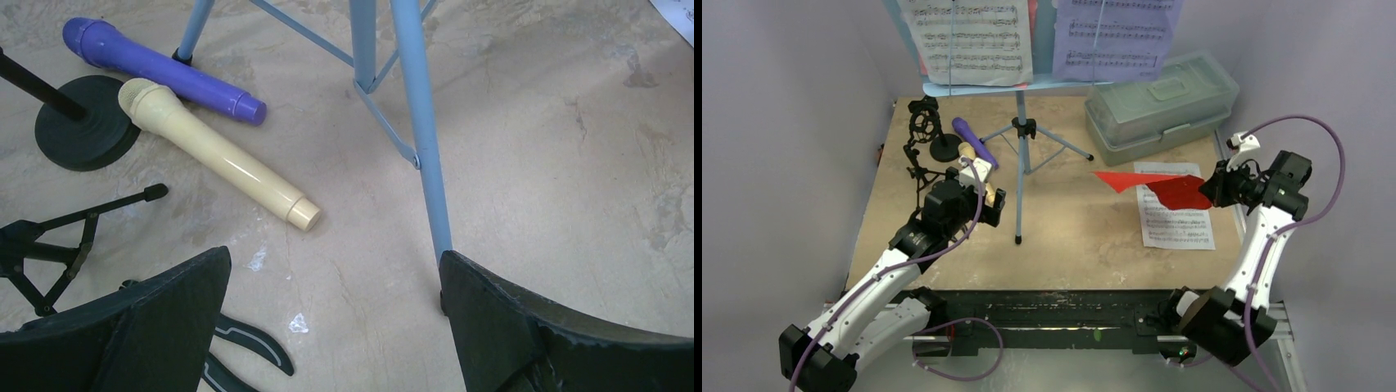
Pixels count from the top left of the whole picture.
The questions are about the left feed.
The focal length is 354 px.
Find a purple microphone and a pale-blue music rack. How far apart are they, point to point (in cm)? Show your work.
Purple microphone: at (163, 69), depth ≈ 36.1 cm
Pale-blue music rack: at (417, 131), depth ≈ 20.2 cm
Offset in the image plane ≈ 25.0 cm
Depth offset = 36.1 - 20.2 = 15.9 cm
Distance = √(offset in the image plane² + depth offset²) = √(25.0² + 15.9²) = 29.6 cm
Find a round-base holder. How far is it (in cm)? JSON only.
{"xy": [82, 126], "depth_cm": 36.2}
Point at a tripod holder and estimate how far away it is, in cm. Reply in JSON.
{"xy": [50, 252], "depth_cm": 29.3}
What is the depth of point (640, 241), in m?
0.32
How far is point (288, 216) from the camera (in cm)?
31.8
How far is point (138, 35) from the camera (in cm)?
41.7
